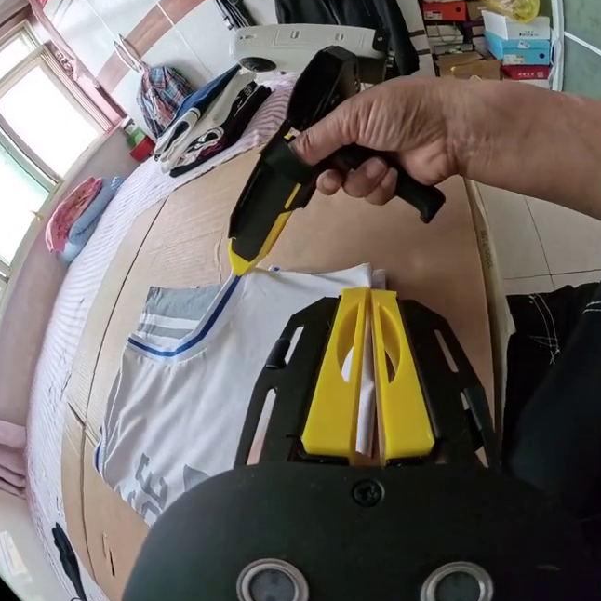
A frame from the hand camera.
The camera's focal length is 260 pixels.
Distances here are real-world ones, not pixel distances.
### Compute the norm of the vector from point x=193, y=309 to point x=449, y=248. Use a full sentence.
Point x=193, y=309 and point x=449, y=248 sit about 39.7 centimeters from each other.

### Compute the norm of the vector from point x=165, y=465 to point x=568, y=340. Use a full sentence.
Point x=165, y=465 and point x=568, y=340 sit about 55.1 centimeters from each other.

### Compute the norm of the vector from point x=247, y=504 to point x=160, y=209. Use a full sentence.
Point x=247, y=504 and point x=160, y=209 sit about 103.4 centimeters from each other.

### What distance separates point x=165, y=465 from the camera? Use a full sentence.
From where the picture was taken, point x=165, y=465 is about 33.5 centimeters away.

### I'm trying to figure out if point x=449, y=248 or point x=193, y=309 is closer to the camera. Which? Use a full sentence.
Of point x=449, y=248 and point x=193, y=309, the shallower in depth is point x=449, y=248.

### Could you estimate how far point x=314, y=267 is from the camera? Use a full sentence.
By my estimate, point x=314, y=267 is 34.5 centimeters from the camera.

